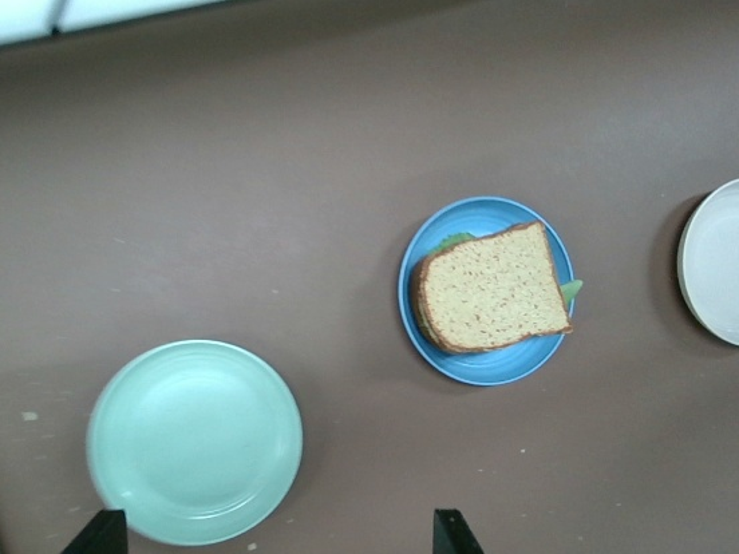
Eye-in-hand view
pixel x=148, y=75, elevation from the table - 0.000 metres.
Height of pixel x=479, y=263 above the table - 0.061 metres.
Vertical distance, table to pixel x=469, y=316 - 0.066 metres.
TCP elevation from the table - 0.367 metres.
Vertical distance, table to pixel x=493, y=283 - 0.064 metres.
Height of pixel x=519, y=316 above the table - 0.069 metres.
